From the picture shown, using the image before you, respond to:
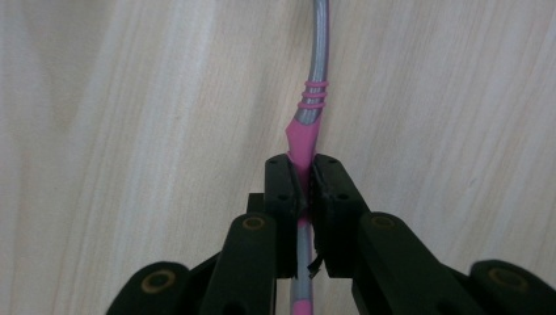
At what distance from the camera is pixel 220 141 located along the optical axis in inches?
4.93

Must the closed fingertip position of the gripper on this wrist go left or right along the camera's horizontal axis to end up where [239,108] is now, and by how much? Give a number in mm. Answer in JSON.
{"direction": "left", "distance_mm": 26}

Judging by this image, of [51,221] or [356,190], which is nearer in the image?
[356,190]

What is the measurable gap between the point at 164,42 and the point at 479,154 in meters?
0.148

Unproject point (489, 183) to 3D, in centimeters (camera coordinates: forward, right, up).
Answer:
(13.1, 9.8, -1.2)

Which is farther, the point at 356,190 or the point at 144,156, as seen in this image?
the point at 144,156

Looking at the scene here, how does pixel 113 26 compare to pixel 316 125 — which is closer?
pixel 316 125

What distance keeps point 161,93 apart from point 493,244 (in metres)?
0.168

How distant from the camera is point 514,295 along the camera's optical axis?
50mm

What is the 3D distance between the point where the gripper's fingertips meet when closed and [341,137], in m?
0.028

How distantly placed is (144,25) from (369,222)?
117 mm

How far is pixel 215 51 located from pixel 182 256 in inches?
3.66

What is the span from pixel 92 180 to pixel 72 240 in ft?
0.099

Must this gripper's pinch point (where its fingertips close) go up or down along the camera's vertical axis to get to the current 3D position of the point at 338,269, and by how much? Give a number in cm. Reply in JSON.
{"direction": "down", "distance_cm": 2.3}

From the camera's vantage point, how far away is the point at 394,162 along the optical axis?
0.129m

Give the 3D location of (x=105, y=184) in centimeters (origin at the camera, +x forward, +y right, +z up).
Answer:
(12.6, -7.7, -1.2)

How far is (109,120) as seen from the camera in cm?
12.3

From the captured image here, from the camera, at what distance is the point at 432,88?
0.125 m

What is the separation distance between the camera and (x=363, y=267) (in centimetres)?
6.8

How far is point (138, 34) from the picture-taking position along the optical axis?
11.9 centimetres

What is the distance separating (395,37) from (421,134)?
4.4 centimetres

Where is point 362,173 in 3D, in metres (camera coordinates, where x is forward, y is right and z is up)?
(0.129, 0.038, -0.007)

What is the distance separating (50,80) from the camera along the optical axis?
12.1cm

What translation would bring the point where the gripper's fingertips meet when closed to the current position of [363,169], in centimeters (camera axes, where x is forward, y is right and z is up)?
(1.5, 2.9, 0.2)

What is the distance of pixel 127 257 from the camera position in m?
0.131
